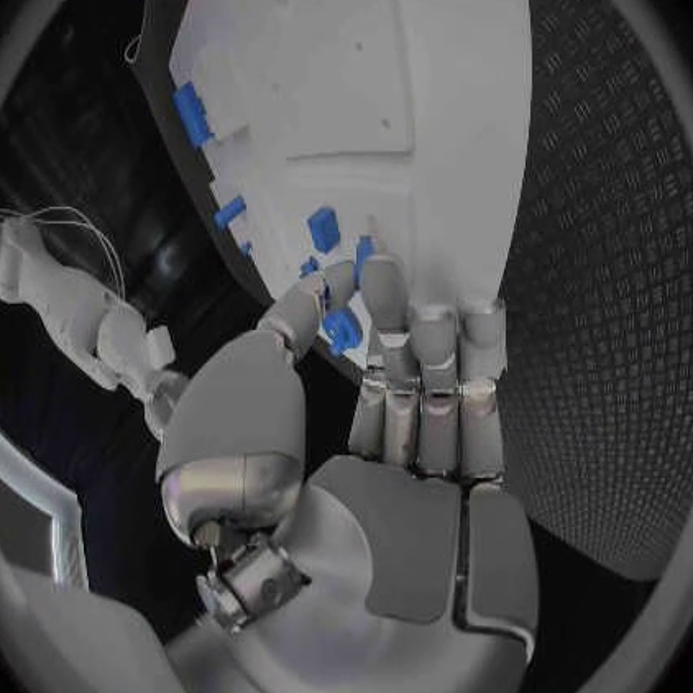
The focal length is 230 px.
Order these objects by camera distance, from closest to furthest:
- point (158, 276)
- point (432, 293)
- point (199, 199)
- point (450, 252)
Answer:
point (450, 252) → point (432, 293) → point (199, 199) → point (158, 276)

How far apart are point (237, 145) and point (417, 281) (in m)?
0.207

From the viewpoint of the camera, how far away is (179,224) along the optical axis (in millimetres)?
483

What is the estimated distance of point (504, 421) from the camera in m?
0.160

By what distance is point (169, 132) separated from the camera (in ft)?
0.952

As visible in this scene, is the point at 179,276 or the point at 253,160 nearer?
the point at 253,160

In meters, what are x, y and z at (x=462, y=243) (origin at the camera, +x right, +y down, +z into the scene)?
(0.059, -0.041, 0.100)

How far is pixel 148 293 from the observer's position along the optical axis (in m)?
0.499

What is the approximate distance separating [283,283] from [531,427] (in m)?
0.331

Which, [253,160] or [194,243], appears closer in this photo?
[253,160]

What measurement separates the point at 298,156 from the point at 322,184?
3.1cm

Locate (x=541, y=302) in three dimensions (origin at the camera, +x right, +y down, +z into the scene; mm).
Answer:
(101, -16, 89)

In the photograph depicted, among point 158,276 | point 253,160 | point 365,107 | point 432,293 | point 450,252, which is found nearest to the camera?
point 365,107

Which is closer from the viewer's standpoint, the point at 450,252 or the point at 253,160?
the point at 450,252

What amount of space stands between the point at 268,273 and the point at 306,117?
0.260 metres

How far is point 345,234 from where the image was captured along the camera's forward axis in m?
0.144

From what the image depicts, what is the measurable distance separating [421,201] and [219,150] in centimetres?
25.5

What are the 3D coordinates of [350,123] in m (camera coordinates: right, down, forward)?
(0.003, -0.089, 0.090)

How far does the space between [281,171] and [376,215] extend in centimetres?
9.9

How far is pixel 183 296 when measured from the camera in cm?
58.8

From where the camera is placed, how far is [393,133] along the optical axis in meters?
0.081

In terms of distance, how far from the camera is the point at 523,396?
131 millimetres

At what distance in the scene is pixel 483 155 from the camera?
68mm
